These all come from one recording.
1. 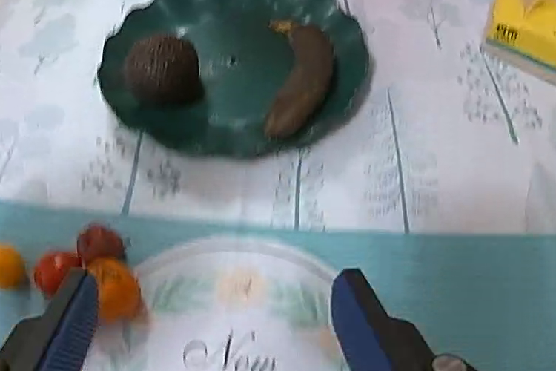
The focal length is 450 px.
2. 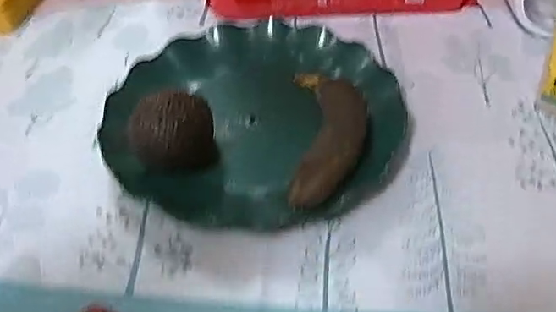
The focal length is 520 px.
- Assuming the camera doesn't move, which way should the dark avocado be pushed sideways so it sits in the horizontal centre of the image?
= right
